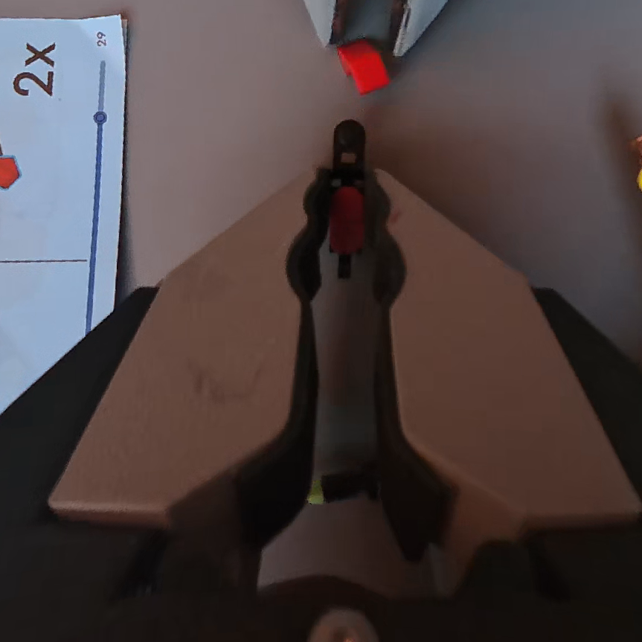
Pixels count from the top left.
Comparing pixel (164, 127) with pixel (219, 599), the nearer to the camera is pixel (219, 599).
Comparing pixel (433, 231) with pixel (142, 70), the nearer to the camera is pixel (433, 231).
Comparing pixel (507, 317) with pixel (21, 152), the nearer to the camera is pixel (507, 317).
